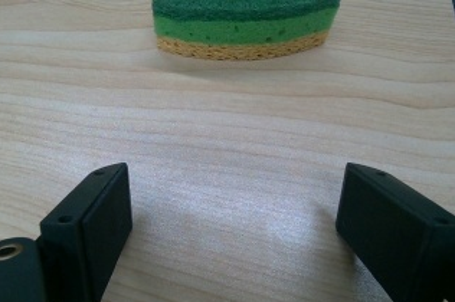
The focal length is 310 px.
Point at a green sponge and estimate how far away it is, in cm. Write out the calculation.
Pixel: (209, 29)
Edge pixels: (156, 29), (329, 29)
Apparent span = 329 - 156 = 173 px
Physical span: about 7.7 cm
Depth = focal length * physical span / apparent span = 310 * 7.7 / 173 = 13.8 cm
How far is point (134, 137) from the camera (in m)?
0.126
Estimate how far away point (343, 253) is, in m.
0.105
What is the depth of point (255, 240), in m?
0.107
